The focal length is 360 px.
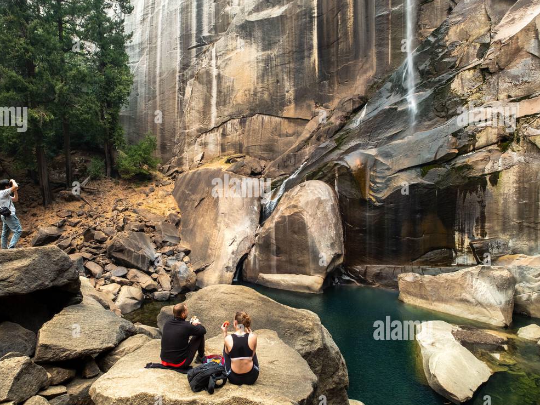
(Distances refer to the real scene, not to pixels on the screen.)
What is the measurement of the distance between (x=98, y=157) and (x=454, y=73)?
25067 millimetres

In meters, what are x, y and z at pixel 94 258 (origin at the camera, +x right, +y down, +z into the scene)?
(-8.67, 2.78, 17.00)

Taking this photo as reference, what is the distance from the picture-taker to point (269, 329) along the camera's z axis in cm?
784

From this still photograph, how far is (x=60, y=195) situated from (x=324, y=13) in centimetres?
2207

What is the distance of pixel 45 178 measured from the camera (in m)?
21.2

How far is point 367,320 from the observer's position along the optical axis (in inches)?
518

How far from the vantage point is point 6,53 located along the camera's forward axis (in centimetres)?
1923

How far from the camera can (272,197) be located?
71.7 ft

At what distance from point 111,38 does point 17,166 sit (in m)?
11.2

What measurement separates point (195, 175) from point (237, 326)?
20060 millimetres

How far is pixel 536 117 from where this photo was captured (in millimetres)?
15281

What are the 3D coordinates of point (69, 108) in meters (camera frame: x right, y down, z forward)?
(-12.72, -5.97, 22.12)

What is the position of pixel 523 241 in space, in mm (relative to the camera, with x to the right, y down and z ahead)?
(9751, 1538, 14801)

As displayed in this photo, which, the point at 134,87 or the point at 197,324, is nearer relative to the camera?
the point at 197,324

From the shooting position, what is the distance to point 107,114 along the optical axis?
25546mm

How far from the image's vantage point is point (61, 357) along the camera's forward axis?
6.48 metres

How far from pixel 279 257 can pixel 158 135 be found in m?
19.7

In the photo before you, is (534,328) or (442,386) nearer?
(442,386)

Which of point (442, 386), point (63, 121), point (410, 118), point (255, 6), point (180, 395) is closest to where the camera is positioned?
point (180, 395)

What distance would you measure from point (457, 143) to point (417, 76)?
5.97 metres

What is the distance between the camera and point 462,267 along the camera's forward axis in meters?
15.7

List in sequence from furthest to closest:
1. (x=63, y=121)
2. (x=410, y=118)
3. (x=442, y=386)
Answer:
(x=63, y=121) > (x=410, y=118) > (x=442, y=386)
